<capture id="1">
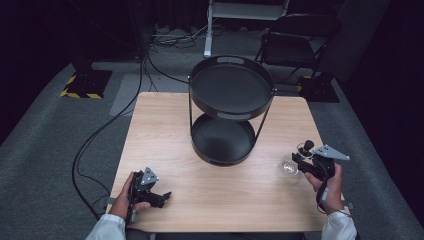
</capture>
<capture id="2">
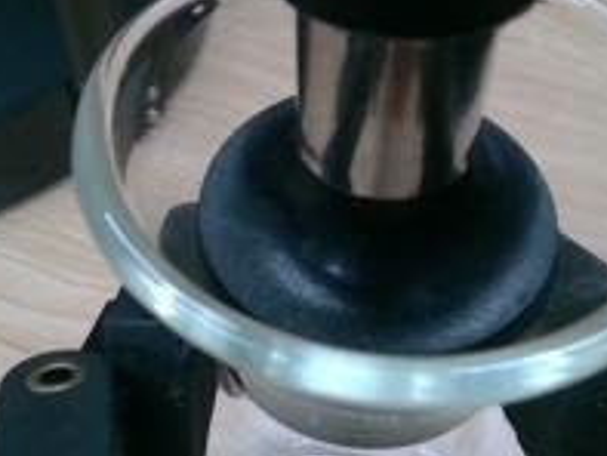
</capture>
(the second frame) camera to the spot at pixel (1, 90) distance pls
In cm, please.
28.2
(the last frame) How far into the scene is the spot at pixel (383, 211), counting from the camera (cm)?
7.2
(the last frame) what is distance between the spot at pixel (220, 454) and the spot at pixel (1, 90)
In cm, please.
18.8
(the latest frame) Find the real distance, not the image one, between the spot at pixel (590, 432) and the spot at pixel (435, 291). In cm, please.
2.7
